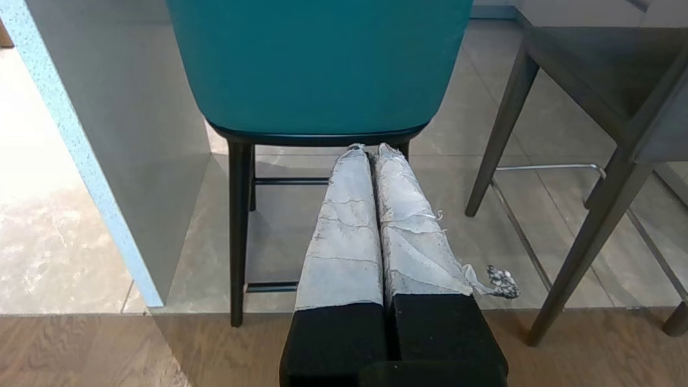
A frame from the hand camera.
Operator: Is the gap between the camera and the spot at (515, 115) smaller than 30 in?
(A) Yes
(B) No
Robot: B
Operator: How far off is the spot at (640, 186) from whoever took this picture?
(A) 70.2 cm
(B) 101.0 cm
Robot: A
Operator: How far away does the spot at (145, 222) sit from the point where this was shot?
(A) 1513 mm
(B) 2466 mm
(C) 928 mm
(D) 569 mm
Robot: C
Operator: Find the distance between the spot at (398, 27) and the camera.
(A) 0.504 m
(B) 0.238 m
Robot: A
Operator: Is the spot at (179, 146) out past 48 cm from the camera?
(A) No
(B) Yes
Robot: B
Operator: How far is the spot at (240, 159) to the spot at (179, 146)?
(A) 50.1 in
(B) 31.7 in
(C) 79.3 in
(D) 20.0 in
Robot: D
